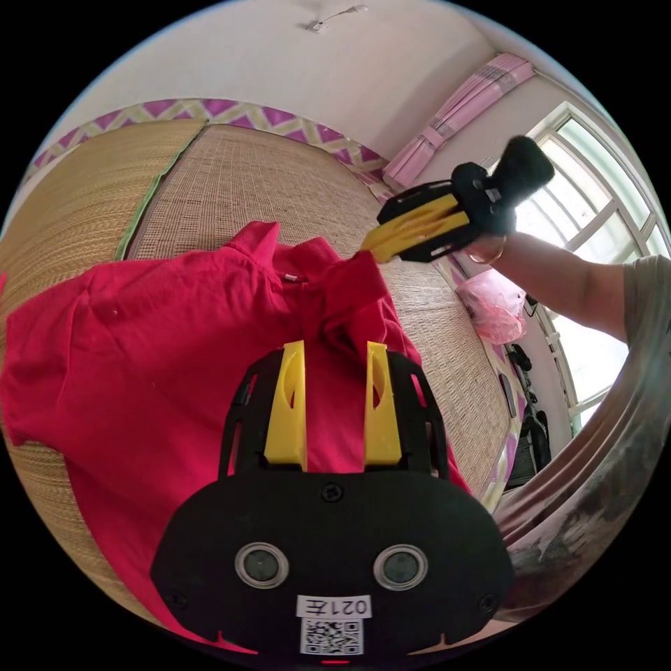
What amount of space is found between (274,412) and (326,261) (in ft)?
1.068

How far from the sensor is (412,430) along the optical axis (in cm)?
7.0

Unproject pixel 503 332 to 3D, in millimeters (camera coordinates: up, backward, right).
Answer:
(42, -713, 764)

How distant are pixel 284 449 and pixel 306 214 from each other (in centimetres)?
58.4

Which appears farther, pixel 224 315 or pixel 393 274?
pixel 393 274

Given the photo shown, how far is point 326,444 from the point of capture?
0.706 ft

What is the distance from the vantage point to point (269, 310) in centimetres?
27.5

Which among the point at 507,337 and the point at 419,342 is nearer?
the point at 419,342

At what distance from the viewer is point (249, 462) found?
5.8cm

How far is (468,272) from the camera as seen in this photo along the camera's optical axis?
4.013 ft

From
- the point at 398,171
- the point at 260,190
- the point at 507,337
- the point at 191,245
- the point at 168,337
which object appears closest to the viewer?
the point at 168,337

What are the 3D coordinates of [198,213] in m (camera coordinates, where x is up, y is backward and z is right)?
(0.259, -0.289, -0.283)

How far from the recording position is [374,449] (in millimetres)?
64

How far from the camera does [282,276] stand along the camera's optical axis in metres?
0.323

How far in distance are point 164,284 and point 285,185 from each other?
573mm

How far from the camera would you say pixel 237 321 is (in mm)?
240

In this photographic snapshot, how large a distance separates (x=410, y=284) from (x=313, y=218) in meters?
0.350

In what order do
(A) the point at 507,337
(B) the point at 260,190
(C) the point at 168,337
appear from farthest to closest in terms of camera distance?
1. (A) the point at 507,337
2. (B) the point at 260,190
3. (C) the point at 168,337

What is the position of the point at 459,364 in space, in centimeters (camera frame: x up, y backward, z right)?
(-6.8, -51.6, 36.2)

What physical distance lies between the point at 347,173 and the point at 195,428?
58.22 inches

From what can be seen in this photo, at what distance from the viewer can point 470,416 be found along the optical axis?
1.425ft

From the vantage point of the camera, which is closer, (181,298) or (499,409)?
(181,298)

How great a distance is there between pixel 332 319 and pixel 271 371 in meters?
0.189
